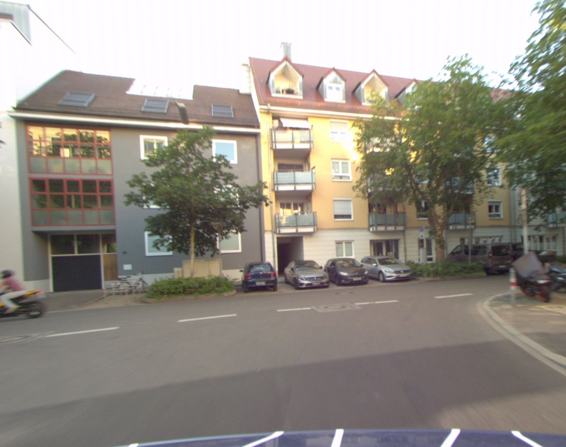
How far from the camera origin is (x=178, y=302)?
52.4ft

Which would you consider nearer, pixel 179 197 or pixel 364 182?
pixel 179 197

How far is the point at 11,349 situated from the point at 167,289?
24.7 feet

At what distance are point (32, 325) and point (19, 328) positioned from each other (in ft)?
1.30

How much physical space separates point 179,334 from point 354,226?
59.1ft

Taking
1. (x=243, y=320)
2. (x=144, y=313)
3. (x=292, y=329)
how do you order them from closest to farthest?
(x=292, y=329), (x=243, y=320), (x=144, y=313)

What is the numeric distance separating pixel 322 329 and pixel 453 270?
14.5m

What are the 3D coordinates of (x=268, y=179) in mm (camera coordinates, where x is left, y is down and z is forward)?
(675, -2862, 23846)

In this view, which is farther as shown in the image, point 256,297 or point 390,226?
point 390,226

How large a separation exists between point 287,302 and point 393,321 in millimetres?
5672

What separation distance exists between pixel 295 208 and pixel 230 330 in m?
18.3

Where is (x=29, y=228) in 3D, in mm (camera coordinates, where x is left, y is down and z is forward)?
(13554, 430, 21667)

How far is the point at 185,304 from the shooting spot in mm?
15447

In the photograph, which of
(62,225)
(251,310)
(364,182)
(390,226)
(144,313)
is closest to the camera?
(251,310)

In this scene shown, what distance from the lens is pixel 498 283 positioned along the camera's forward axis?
15.2 m

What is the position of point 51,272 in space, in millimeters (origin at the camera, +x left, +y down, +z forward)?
(13638, 3081, 23304)

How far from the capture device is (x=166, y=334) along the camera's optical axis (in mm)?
8506

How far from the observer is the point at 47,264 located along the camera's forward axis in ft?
75.7

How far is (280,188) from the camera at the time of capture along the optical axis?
2355 cm

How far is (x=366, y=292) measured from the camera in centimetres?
1432

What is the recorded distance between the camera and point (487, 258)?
18998 millimetres

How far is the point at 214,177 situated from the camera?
19.3m

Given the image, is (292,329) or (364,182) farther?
(364,182)
